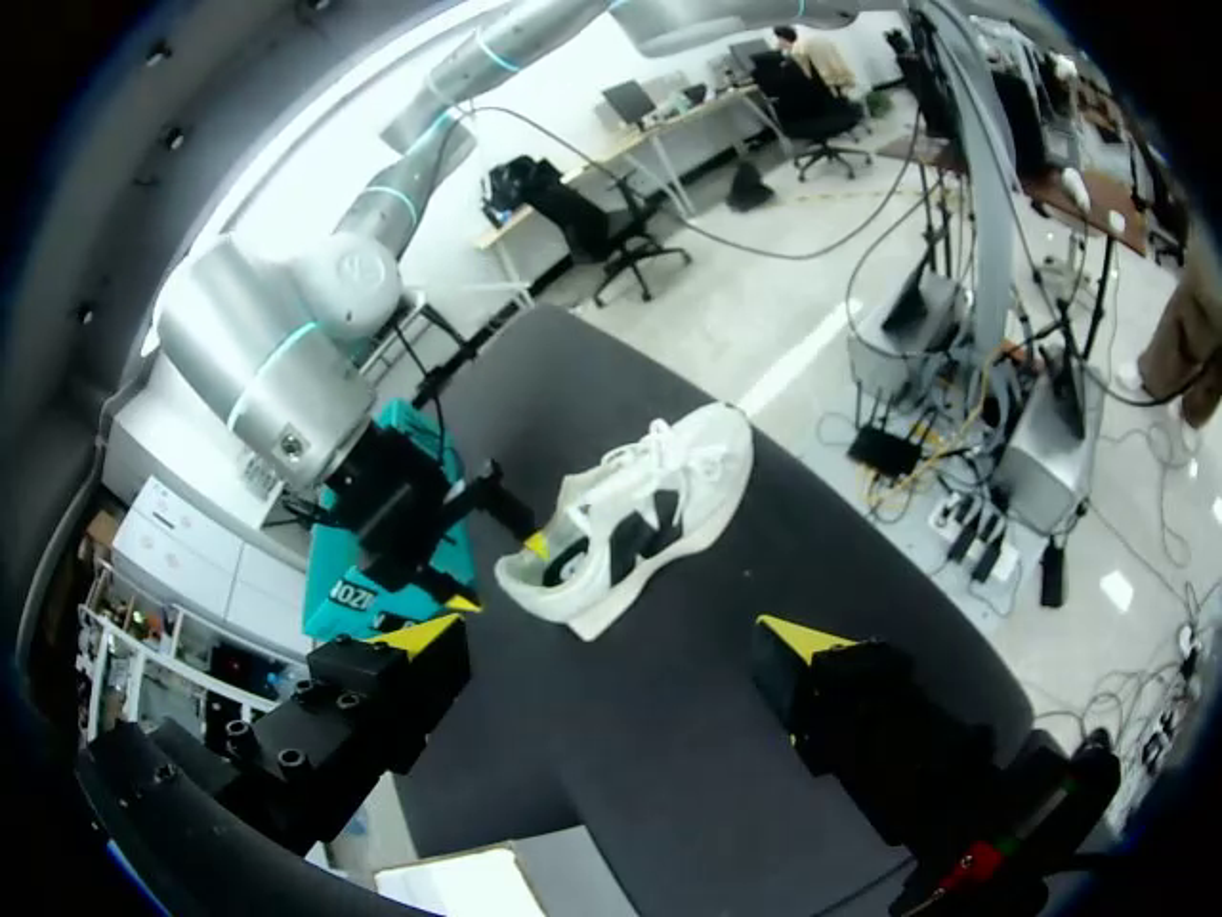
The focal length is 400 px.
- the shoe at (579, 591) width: 115 mm.
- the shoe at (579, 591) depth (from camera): 358 mm.
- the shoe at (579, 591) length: 284 mm.
